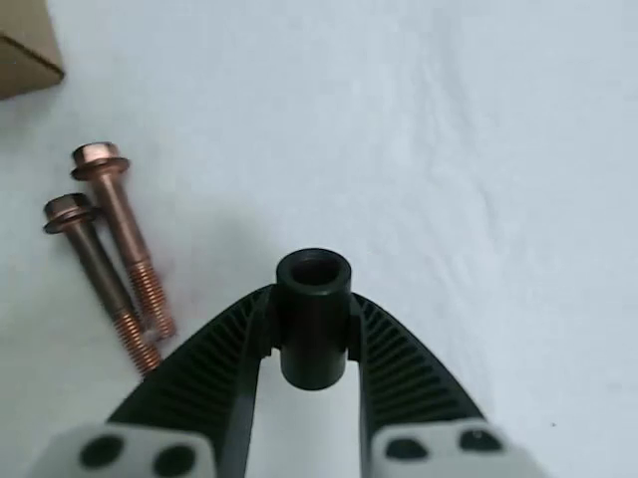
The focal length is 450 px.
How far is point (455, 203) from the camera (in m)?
0.164
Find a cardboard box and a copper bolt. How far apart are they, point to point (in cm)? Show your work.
Cardboard box: at (30, 54), depth ≈ 16.0 cm
Copper bolt: at (101, 164), depth ≈ 15.9 cm
Difference in the image plane ≈ 4.8 cm
Depth difference = 16.0 - 15.9 = 0.1 cm
Distance = √(difference in the image plane² + depth difference²) = √(4.8² + 0.1²) = 4.8 cm
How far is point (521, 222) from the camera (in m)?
0.162
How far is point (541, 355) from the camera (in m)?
0.160
